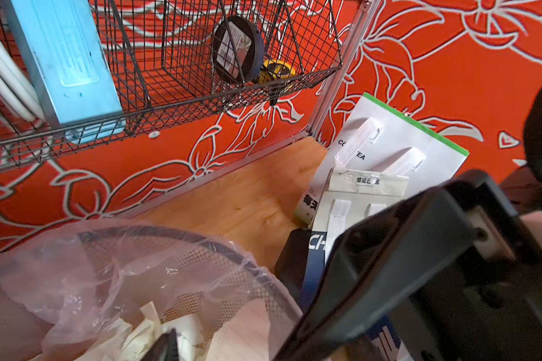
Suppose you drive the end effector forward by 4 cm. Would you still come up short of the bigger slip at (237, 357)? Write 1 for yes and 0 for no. 1
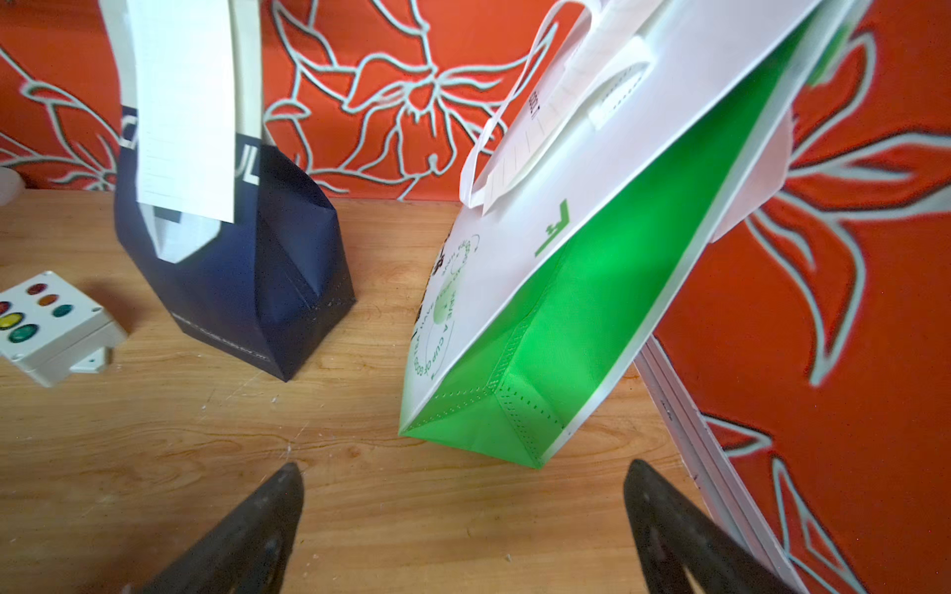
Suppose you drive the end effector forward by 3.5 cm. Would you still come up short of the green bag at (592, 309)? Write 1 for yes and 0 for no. 1
